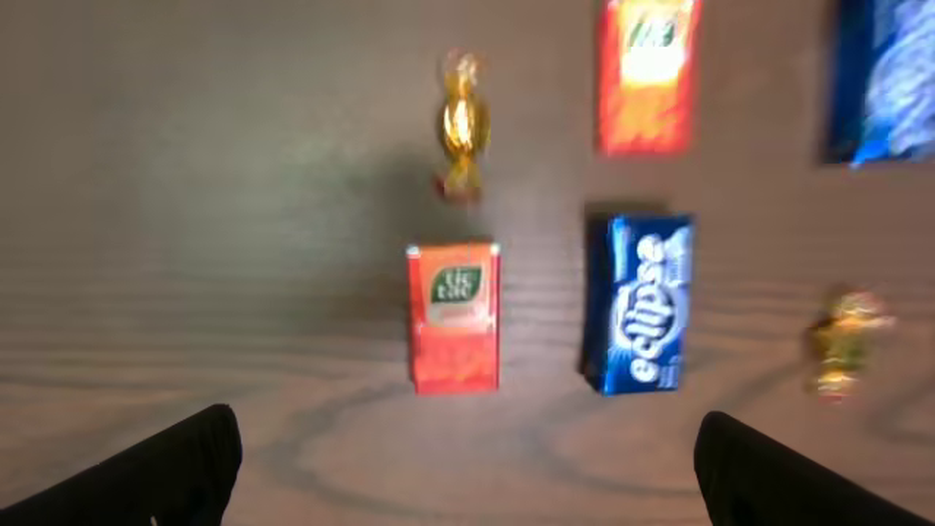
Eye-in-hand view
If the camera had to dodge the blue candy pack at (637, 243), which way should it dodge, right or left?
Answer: left
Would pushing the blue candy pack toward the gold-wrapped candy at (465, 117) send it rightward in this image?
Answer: no
